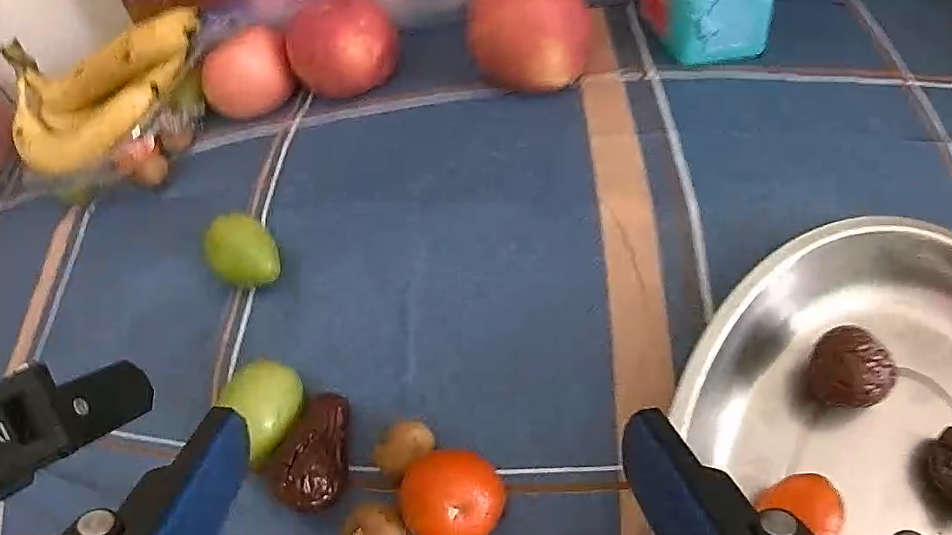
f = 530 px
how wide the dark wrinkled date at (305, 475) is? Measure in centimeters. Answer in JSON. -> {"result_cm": 3.1}
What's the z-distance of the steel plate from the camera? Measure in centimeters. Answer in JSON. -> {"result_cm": 18.6}
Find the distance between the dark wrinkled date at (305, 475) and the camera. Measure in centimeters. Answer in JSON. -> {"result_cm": 20.4}
